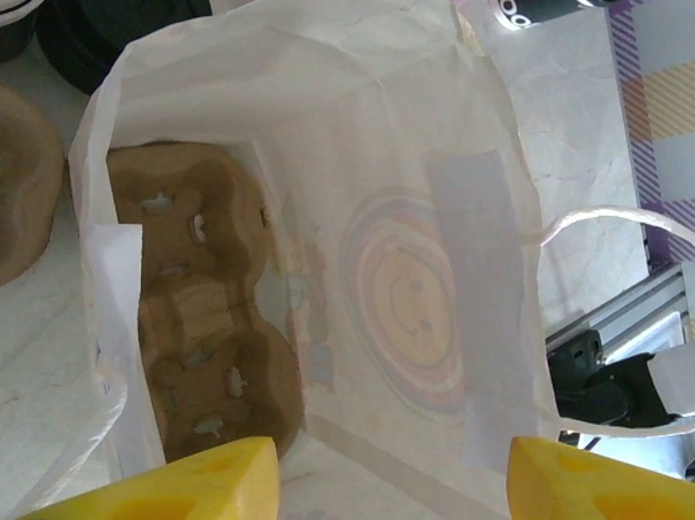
[request] From this camera angle, which side of the spare brown carrier near (7, 184) should you search to find the brown cup carrier near (201, 304): left or right?
1) left
2) right
[reply] 2
[request] A robot computes the horizontal offset from the spare brown carrier near (7, 184) to the brown cup carrier near (201, 304) in image pixels, with x increasing rightward. Is that offset positive or negative?
1) negative
2) positive
[reply] 2
